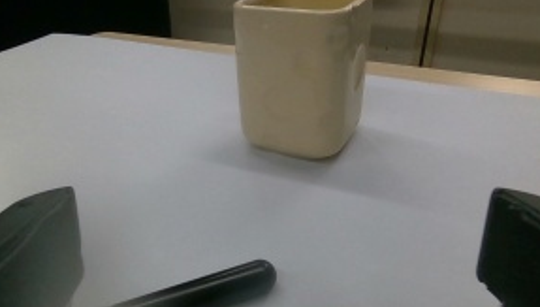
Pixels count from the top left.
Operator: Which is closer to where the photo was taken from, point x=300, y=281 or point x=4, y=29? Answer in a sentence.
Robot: It's point x=300, y=281.
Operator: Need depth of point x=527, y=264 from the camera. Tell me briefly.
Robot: Looks like 80mm.
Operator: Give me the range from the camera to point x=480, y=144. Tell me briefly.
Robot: 323mm.
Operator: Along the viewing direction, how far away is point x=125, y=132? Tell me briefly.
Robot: Estimated at 356mm.
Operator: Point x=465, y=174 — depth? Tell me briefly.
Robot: About 289mm.
